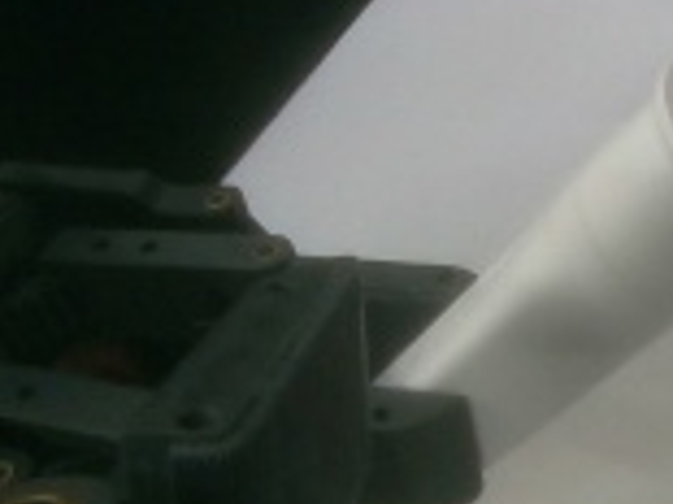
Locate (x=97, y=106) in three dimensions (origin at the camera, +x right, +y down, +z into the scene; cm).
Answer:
(-28.4, -18.1, 127.2)

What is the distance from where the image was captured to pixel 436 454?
136mm

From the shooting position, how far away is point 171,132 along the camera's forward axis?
51.63 inches

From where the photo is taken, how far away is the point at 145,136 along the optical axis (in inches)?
51.19

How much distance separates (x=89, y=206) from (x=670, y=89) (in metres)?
0.129

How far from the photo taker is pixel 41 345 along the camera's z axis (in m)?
0.191

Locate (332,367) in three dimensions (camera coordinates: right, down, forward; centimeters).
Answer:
(0.0, 1.0, 8.7)

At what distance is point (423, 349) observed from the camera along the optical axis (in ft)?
0.458

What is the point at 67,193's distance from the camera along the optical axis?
0.200 meters

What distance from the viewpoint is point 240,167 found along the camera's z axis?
0.546 metres

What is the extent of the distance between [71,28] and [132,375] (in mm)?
1125

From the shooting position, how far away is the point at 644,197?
10.2 cm

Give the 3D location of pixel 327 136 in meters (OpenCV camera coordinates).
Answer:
(-0.002, -0.057, 0.485)

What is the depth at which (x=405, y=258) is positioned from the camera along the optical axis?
1.153 ft

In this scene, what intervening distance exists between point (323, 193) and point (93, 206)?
0.249m
